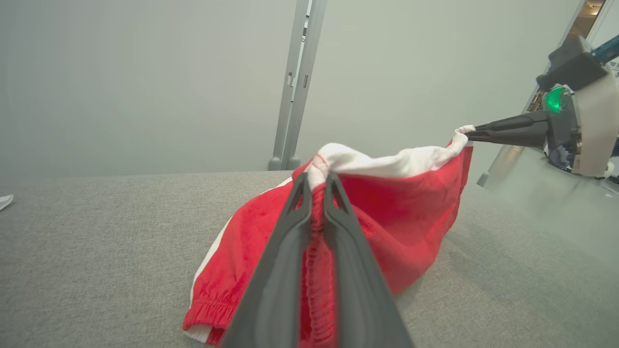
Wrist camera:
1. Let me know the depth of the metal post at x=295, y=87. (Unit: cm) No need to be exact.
69 cm
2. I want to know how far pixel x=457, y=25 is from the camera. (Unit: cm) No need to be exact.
80 cm
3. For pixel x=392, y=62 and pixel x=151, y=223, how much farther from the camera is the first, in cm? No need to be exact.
52 cm
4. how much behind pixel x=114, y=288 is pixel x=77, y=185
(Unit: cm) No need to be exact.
10 cm
